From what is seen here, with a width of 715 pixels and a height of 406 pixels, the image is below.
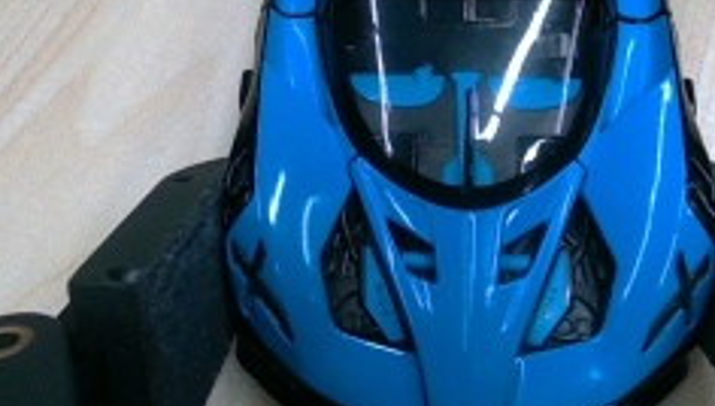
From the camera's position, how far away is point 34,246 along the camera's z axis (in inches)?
4.70

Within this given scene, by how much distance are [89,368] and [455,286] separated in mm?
44

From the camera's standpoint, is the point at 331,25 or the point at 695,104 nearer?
the point at 331,25

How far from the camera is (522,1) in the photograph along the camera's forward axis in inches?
3.32

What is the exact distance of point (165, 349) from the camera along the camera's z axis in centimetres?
7.0

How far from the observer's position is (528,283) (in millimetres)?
83

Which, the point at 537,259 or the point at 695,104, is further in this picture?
the point at 695,104

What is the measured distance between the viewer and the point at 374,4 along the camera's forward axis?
86 millimetres

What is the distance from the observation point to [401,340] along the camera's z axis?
88 mm

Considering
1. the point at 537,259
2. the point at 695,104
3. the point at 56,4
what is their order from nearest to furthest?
1. the point at 537,259
2. the point at 695,104
3. the point at 56,4

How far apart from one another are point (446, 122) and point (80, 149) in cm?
7.7

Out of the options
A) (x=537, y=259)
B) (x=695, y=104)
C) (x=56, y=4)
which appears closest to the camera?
(x=537, y=259)

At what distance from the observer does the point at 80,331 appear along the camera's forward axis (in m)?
0.067

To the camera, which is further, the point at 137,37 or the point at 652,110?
the point at 137,37

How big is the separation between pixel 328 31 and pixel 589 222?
0.136 feet

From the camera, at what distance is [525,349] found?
86 mm

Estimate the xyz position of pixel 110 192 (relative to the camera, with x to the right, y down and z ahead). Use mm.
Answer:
(-44, -2, 122)

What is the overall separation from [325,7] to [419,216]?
1.23 inches

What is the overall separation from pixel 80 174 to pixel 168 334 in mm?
64

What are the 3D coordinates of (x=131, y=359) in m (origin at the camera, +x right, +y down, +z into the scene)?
(-0.022, 0.015, 0.067)

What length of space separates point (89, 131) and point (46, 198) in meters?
0.014

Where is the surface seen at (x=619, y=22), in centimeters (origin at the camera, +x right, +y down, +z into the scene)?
(3.5, -2.4, 8.3)

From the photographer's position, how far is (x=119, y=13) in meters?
0.136
